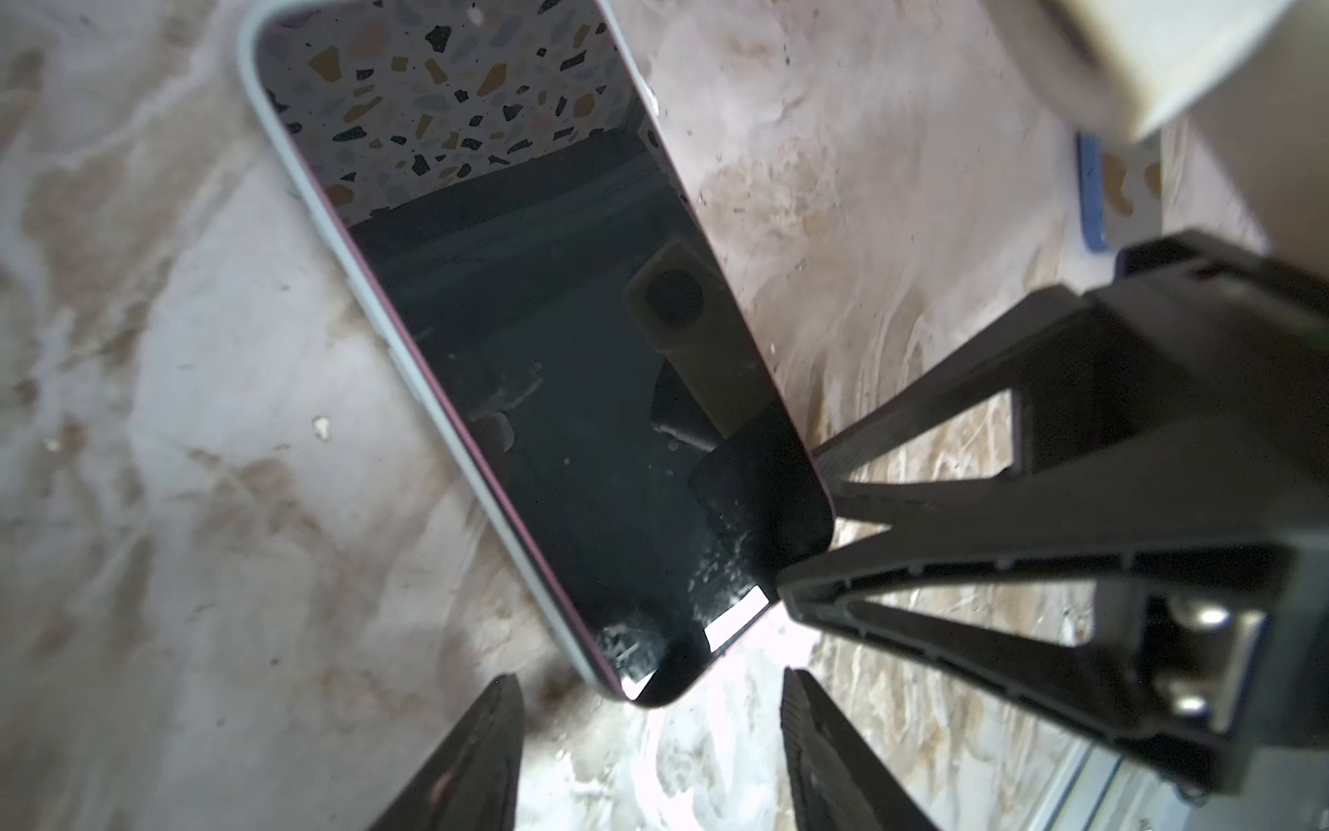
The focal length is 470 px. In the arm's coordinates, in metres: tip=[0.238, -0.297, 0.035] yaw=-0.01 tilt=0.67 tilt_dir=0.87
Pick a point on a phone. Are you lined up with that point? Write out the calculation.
Phone: pixel (459, 125)
Spot straight below the gripper: (626, 681)
Offset right in the picture: about -0.035 m
Offset up in the picture: about 0.111 m
Picture right, in the arm's axes = (cos(yaw), sin(yaw)) = (cos(-0.01), sin(-0.01)) = (1.000, -0.010)
Picture up, in the arm's axes = (-sin(yaw), cos(yaw)) = (0.010, 1.000)
Move = offset right * picture right + offset up * picture up = -0.035 * (1.000, -0.010) + 0.111 * (0.010, 1.000) = (-0.034, 0.111) m
Target = tip + move = (0.238, -0.297) + (-0.034, 0.111) = (0.204, -0.186) m
Length of the move = sqrt((-0.034)^2 + 0.111^2) = 0.116 m
Lined up (within 0.02 m)? 0.116 >= 0.02, so no
